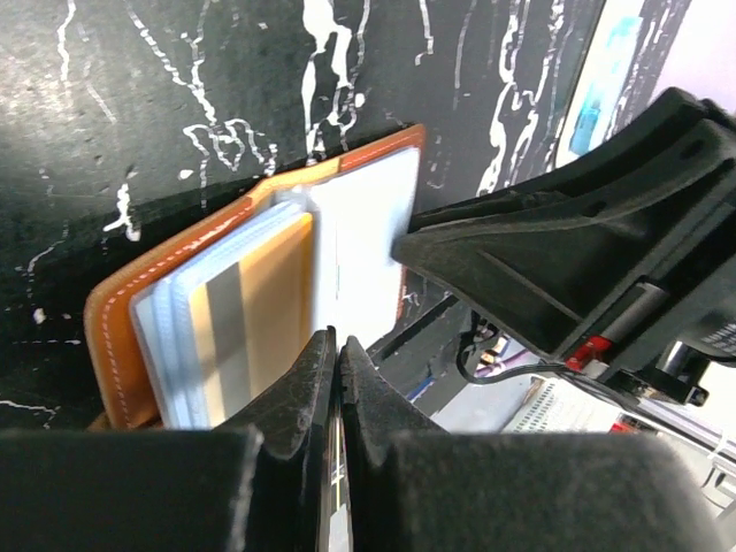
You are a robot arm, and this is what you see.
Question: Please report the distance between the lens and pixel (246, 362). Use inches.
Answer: 6.0 inches

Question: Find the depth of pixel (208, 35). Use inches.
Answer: 4.7 inches

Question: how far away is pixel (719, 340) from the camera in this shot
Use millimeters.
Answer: 190 millimeters

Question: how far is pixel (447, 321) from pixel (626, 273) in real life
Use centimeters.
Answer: 18.3 centimeters

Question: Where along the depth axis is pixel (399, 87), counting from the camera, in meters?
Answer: 0.191 meters

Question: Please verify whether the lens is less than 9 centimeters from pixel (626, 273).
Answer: No

